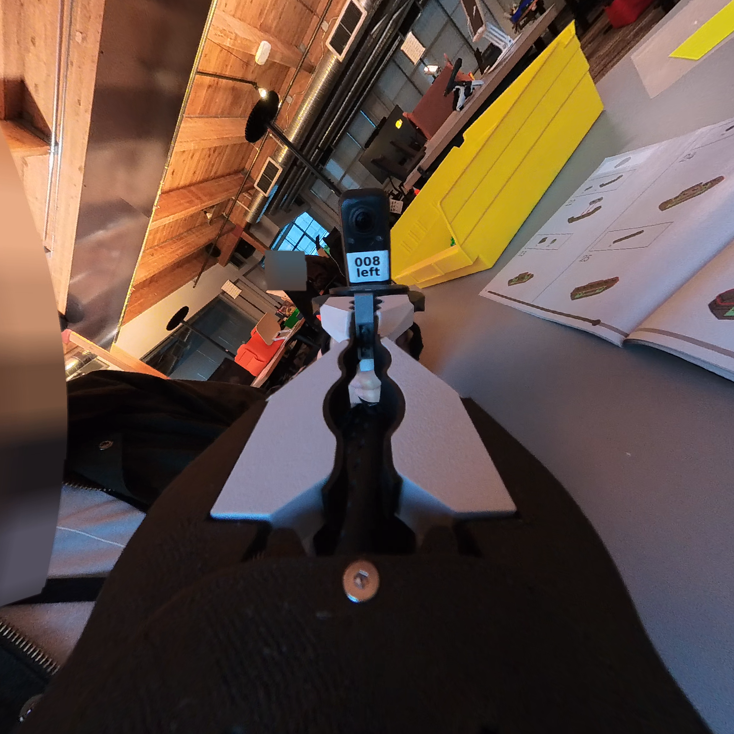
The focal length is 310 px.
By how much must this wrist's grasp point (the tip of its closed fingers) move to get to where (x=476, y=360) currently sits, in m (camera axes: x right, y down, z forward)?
(0.101, 0.007, 0.126)

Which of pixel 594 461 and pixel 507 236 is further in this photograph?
pixel 507 236

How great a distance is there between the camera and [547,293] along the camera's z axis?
0.837 ft

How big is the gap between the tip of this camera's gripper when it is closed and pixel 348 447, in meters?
0.202

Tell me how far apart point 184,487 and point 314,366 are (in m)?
0.055

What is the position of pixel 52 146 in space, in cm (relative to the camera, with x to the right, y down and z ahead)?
(-257.4, -180.3, 252.4)

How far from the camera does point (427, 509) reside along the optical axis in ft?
0.218

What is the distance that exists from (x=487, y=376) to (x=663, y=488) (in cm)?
13.6

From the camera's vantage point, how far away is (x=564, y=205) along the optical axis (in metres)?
0.325

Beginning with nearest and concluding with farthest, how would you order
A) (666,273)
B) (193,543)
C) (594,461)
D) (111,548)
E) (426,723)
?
(426,723), (193,543), (594,461), (666,273), (111,548)

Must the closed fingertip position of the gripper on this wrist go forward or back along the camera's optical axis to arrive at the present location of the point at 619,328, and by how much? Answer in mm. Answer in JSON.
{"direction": "forward", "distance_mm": 26}

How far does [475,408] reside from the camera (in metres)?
0.092

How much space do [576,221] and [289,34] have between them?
6547mm

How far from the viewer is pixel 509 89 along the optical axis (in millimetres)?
448

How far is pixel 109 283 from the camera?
12.493ft

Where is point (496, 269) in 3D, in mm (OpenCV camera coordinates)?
(151, -114, 360)

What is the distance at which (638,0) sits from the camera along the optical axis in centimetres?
270.3

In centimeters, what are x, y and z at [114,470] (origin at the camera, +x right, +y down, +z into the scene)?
(-22.9, 9.4, 28.0)

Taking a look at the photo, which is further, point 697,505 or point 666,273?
point 666,273

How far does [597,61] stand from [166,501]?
478.6cm

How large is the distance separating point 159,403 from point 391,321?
1.073 feet

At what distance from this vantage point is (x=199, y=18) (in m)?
2.442

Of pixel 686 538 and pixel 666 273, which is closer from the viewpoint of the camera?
pixel 686 538

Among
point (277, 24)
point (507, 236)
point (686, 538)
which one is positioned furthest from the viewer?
point (277, 24)

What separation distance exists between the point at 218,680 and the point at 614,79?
68.6cm

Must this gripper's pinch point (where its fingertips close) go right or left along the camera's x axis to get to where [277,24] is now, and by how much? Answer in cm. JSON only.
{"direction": "left", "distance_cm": 123.3}

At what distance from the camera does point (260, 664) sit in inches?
1.65
